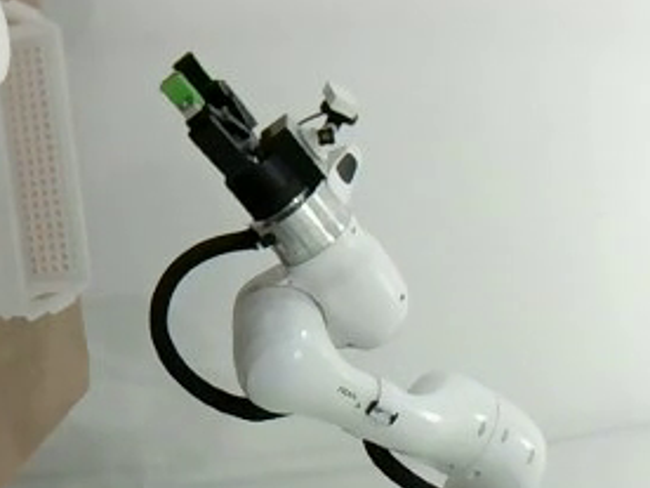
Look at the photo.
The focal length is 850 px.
Operator: At what distance from the camera does pixel <309, 401> appear? Use centimetres. Roughly is fine.
Robot: 80
Operator: Depth of pixel <90, 175> from the viewer? Use centimetres. Roughly is fine.
Robot: 166
Operator: How far away from the viewer does pixel <382, 93> sit? Use centimetres. Roughly is fine.
Robot: 164
Operator: I'm wondering how far pixel <432, 62> is from pixel <382, 93>. Use centimetres. Roughly is fine.
Robot: 11
